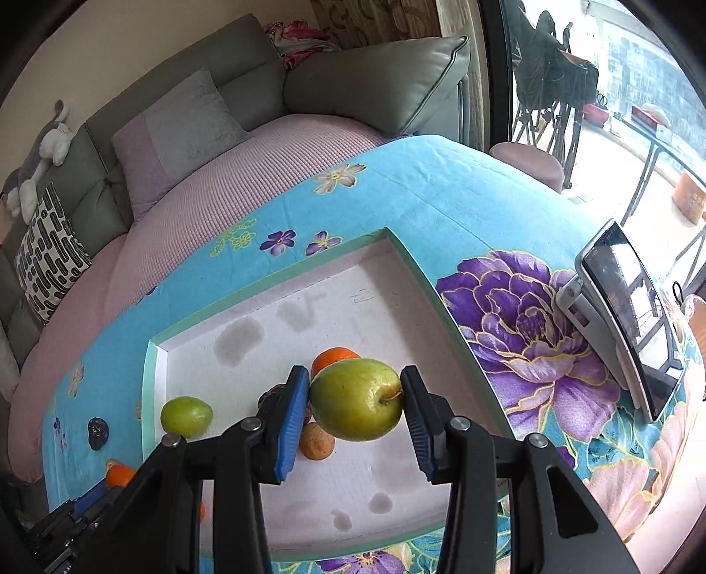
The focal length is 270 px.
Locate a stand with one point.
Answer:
[590,318]

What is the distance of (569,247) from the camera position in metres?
0.20

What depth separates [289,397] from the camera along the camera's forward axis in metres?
0.10

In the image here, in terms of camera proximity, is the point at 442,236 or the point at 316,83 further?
the point at 316,83

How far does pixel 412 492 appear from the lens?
14.7 cm

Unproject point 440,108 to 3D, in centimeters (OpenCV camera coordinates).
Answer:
(18.4, -40.5, 43.3)

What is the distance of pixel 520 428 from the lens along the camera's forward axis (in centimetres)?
15.0

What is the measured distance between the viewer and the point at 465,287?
0.712 feet

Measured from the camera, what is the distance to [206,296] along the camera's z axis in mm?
303

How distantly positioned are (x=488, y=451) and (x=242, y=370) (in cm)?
22.1

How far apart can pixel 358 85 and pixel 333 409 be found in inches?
24.24

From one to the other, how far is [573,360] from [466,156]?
1.005ft

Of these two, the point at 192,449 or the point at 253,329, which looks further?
the point at 253,329

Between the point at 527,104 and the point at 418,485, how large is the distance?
4.400ft

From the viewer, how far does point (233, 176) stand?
1.543ft

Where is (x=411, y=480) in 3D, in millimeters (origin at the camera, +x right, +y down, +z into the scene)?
(40, 119, 152)

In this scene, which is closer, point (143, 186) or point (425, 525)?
point (425, 525)

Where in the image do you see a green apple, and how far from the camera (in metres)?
[355, 400], 0.104 metres

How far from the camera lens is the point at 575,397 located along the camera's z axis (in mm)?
144
